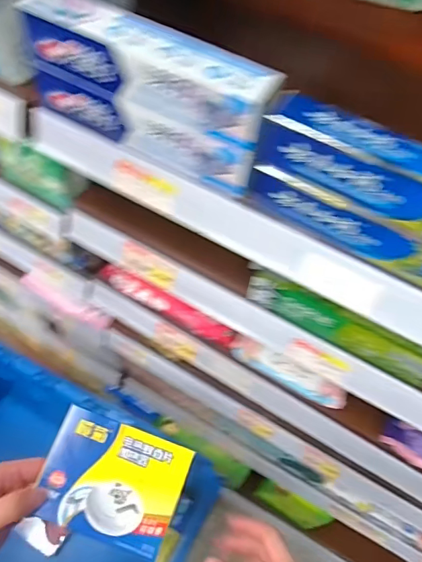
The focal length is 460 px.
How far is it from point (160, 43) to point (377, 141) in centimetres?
17.5

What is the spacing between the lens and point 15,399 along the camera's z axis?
108.6cm

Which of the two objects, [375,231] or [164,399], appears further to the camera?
[164,399]

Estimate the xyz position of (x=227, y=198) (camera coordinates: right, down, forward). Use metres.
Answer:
(0.014, -0.072, 0.405)

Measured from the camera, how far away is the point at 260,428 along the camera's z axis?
814mm

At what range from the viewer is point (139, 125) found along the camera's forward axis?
0.396 metres

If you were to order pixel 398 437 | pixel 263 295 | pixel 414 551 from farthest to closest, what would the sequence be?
pixel 414 551
pixel 398 437
pixel 263 295

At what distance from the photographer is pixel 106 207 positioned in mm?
558

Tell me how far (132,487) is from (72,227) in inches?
12.84

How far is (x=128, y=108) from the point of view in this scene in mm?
388

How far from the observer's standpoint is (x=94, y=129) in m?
0.420

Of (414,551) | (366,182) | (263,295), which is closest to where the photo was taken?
(366,182)

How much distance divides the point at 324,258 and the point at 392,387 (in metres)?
0.199

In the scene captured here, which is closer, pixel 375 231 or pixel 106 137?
pixel 375 231

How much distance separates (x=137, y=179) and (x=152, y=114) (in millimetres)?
72

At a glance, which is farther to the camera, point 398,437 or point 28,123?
point 398,437

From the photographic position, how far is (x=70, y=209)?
583mm

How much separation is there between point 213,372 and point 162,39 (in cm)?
48.8

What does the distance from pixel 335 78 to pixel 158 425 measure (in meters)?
0.942

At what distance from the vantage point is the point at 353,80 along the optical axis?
1.884 ft

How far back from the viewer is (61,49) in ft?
1.226

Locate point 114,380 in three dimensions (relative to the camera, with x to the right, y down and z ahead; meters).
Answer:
(-0.268, 0.277, 1.277)

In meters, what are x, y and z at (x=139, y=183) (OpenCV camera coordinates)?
(-0.067, -0.091, 0.433)
